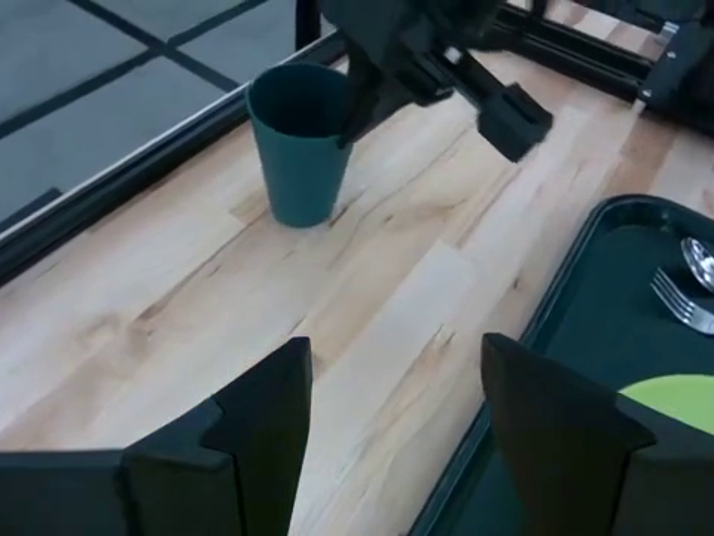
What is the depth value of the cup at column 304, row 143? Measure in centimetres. roughly 32.1 centimetres
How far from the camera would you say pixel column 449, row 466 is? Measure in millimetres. roughly 281 millimetres
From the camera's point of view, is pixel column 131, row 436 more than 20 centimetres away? yes
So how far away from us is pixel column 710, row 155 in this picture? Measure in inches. roughly 20.4 inches
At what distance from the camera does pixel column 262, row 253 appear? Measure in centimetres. roughly 38.8 centimetres
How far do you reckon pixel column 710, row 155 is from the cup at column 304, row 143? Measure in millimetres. roughly 461 millimetres
